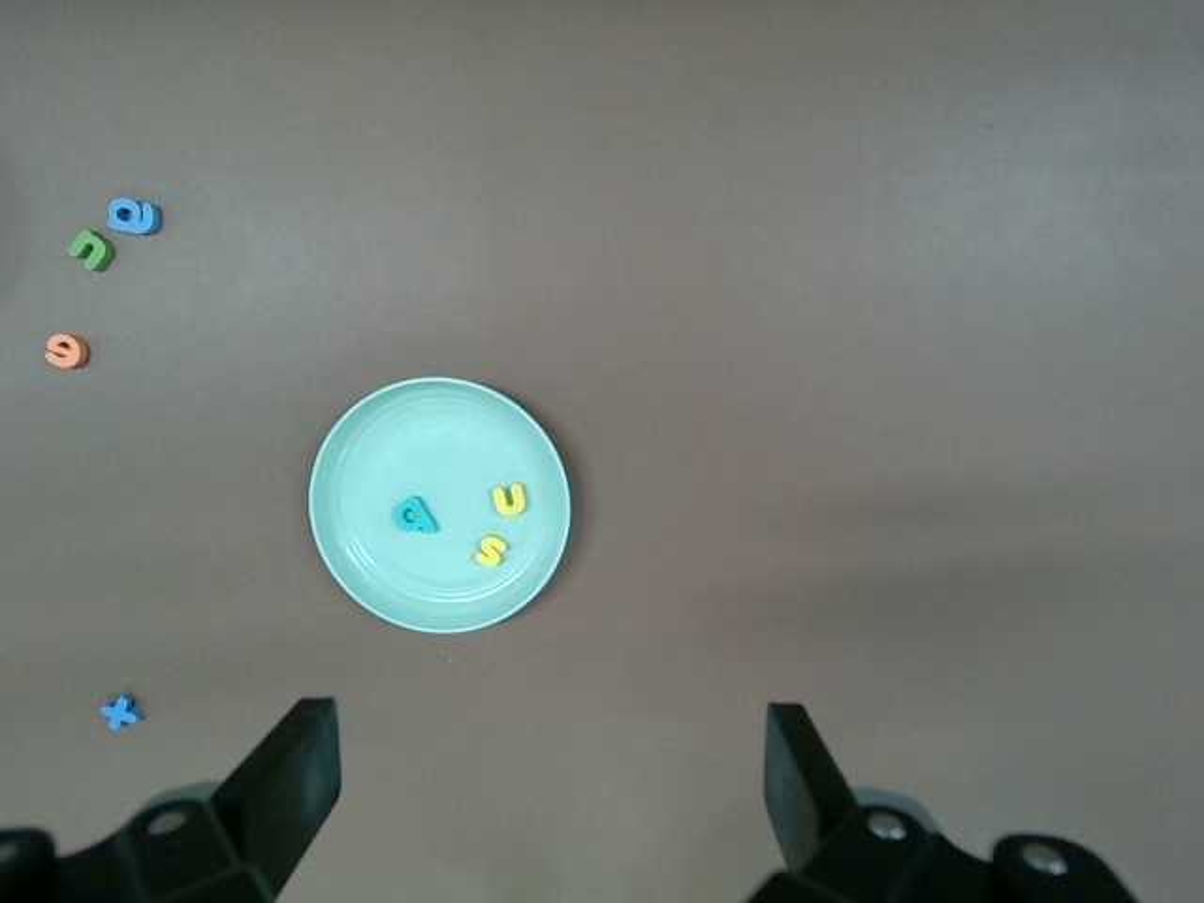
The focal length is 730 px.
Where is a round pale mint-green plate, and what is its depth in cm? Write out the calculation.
Position in the image: (441, 441)
Edges: (309, 505), (569, 505)
Span in pixels = 569 - 309 = 260 px
Real span ≈ 19.7 cm
Distance = focal length · real span / span in pixels = 730 · 19.7 / 260 = 55.3 cm
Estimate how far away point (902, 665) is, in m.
0.59
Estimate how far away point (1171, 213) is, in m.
0.54
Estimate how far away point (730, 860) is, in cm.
62.1
